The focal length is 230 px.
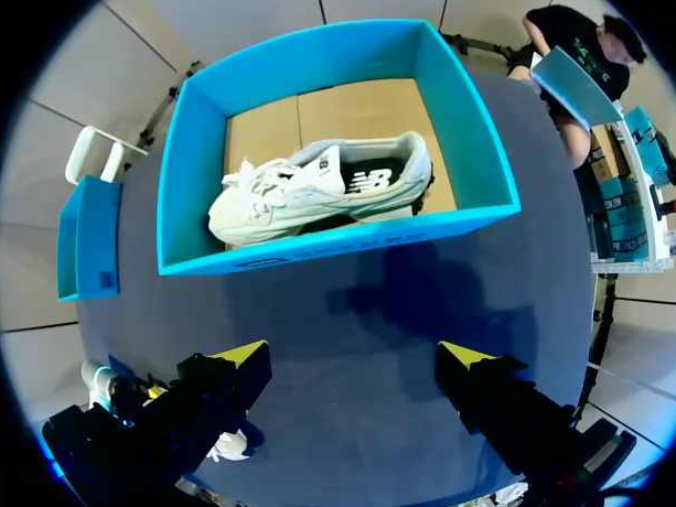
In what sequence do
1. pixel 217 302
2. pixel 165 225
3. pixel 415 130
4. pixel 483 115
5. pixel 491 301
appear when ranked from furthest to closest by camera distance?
pixel 217 302, pixel 415 130, pixel 491 301, pixel 165 225, pixel 483 115

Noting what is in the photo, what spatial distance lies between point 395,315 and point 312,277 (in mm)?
126

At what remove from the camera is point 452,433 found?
0.885 ft

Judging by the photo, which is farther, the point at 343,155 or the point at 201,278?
the point at 201,278

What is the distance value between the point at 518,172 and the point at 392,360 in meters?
0.367

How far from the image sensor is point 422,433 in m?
0.279

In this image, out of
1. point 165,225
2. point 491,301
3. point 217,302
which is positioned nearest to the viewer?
point 165,225

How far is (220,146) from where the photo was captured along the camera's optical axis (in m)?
0.340

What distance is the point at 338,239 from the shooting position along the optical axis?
0.592 feet

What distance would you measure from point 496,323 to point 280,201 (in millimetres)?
337

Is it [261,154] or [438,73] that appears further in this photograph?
[261,154]

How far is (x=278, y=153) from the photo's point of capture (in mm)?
337

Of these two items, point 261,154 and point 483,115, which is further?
point 261,154

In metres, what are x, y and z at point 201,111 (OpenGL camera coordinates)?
(-0.225, 0.230, -0.276)

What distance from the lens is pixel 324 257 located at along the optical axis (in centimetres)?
31.9

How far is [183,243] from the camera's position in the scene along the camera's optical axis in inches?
9.64

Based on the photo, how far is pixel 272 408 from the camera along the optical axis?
317 mm

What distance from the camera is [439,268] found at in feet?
0.971

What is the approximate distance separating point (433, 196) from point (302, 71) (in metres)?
0.287

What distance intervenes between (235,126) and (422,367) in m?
0.512

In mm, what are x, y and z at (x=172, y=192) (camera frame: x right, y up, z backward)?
(-208, 78, -230)

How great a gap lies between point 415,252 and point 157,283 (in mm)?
485

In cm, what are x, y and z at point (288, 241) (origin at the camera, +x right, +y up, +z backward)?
(-3.9, 0.9, -18.2)
